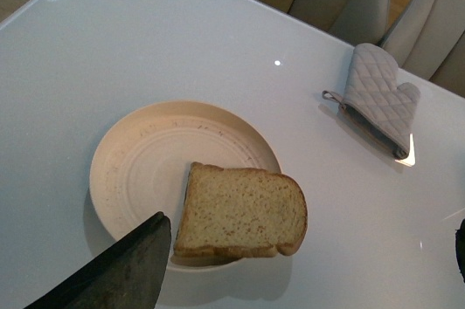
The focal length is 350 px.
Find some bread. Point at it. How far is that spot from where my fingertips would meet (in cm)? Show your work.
Where the fingertips would meet: at (309, 227), depth ≈ 10.2 cm
Bread: at (241, 212), depth ≈ 37.7 cm
Forward = object depth − fingertip depth = 37.7 − 10.2 = 27.5 cm
Right of the fingertips ≈ -4.9 cm
Down from the fingertips ≈ 4.2 cm
Distance = √(forward² + right² + down²) = √(27.5² + (-4.9)² + 4.2²) = 28.2 cm
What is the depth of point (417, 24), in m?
0.829
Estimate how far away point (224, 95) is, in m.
0.530
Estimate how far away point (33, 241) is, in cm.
32.6
